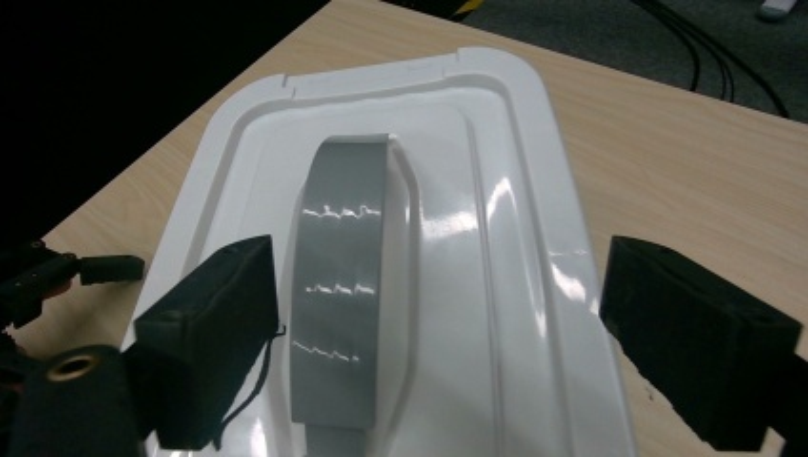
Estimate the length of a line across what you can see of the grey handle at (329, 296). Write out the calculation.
Actual size ≈ 2.5 cm
Endpoints: (293, 295), (378, 299)
Size in the image = √((378 - 293)² + (299 - 295)²) = 85 px
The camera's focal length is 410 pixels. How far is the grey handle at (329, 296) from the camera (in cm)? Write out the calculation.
Distance from the camera = focal length · actual size / size in the image = 410 · 2.5 / 85 = 12.1 cm
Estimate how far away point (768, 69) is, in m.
1.12
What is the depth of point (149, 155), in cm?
41.3
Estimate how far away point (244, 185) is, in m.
0.20
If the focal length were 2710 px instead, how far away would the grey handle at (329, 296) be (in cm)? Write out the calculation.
Distance from the camera = focal length · actual size / size in the image = 2710 · 2.5 / 85 = 79.7 cm
